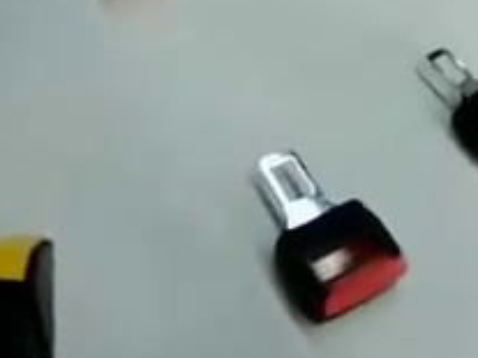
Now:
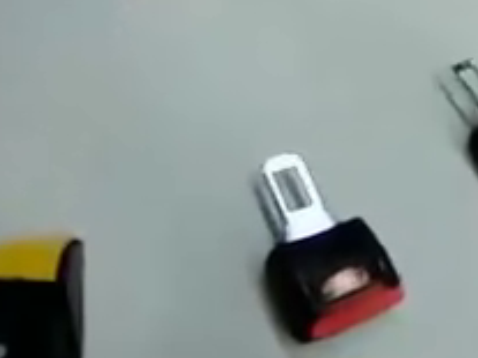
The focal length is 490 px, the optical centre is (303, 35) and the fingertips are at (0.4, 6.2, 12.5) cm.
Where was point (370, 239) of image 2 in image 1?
[370, 218]
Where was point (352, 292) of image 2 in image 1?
[348, 269]
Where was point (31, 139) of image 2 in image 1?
[38, 162]
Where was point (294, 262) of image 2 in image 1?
[300, 247]
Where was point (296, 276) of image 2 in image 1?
[304, 260]
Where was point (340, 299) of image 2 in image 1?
[342, 276]
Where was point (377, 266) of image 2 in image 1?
[381, 243]
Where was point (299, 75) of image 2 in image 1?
[283, 79]
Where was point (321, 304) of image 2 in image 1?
[328, 283]
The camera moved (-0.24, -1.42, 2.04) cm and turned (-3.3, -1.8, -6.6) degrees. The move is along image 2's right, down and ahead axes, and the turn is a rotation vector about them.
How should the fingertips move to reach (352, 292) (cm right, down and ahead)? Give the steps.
Same point in image 1: (348, 269)
Lens distortion: too large to triangulate
Depth ≈ 18.4 cm
Right of the camera ≈ 2.0 cm
Down from the camera ≈ 10.7 cm
From the fingertips = (right, down, depth) - fingertips = (2.0, 10.7, 18.4) - (0.4, 6.2, 12.5) = (1.6, 4.5, 5.9) cm
Is that point where the fingertips would close? no
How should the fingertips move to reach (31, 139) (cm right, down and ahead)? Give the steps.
Same point in image 1: (38, 162)
Lens distortion: large, but it mostly cancels out here
With the camera's turn undone = (38, 162) rotated by (3.3, 1.8, 6.6) degrees = (50, 101)
Shift in y = 101 - 139 = -38 px
Pixels from centre = 101 - 35 = 66 px
Depth = (focal length × move down - pixels from centre × move ahead) / shift = (490 × (-1.42) - 66 × 2.04) / (-38) = (-695.8 - 134.64) / (-38) = -830.44 / (-38) = 21.9 cm
Right of the camera ≈ -13.9 cm
Down from the camera ≈ 5.3 cm
From the fingertips = (right, down, depth) - fingertips = (-13.9, 5.3, 21.9) - (0.4, 6.2, 12.5) = (-14.3, -0.9, 9.4) cm
Is that point where the fingertips would close? no
